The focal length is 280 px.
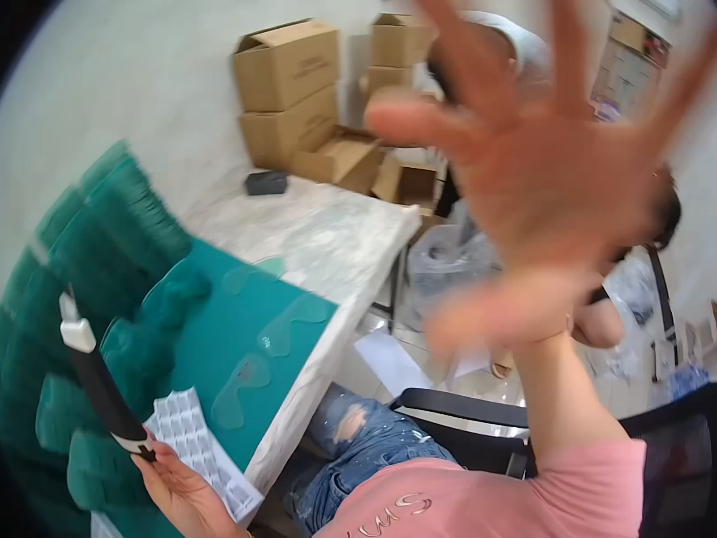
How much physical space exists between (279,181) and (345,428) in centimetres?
66.2

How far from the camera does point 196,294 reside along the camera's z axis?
1.793ft

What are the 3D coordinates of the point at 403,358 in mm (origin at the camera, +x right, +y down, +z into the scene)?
(210, 430, 1267)

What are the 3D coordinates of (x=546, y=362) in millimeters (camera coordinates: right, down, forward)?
(174, 89, 205)

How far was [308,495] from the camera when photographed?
0.434 meters

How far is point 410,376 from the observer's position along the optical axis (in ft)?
3.840

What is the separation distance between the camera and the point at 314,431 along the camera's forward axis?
50.7 cm

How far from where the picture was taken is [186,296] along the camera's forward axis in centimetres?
53.5

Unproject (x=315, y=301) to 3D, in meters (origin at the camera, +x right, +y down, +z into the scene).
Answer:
(-0.090, 0.068, 0.572)

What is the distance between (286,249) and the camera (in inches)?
24.96

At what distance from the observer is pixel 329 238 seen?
0.643 metres

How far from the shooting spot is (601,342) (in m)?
0.769

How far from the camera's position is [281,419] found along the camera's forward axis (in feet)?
1.333
